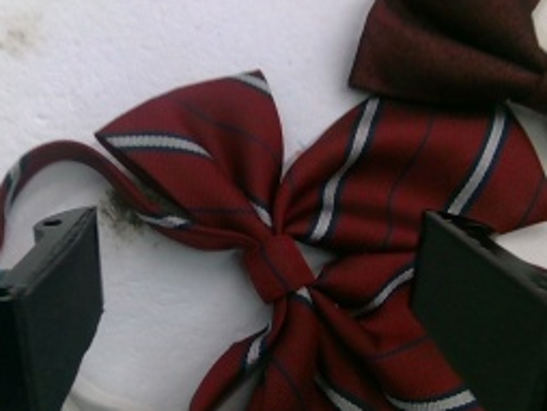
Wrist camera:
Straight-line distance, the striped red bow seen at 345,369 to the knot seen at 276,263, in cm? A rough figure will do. approximately 3 cm
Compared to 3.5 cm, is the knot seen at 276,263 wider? no
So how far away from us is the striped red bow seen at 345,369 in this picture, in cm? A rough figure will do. approximately 13 cm
